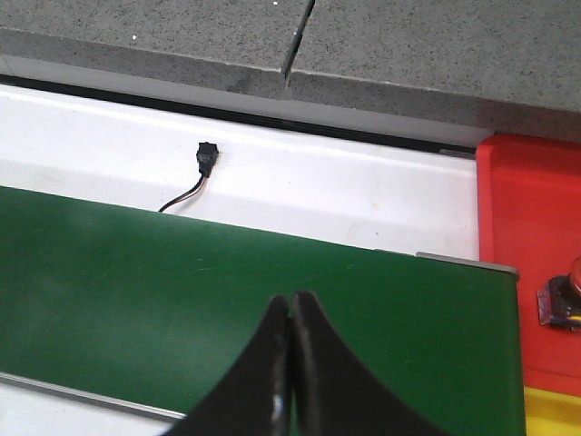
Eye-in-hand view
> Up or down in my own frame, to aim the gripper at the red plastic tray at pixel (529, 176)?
You'd move down.
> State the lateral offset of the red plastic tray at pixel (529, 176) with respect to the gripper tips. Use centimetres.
25.2 centimetres right, roughly.
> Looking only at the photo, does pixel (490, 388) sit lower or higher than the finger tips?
In the photo, pixel (490, 388) appears lower than the finger tips.
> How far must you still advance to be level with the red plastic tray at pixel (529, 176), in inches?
14.4 inches forward.
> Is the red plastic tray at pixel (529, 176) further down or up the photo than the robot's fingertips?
In the photo, the red plastic tray at pixel (529, 176) appears further up.
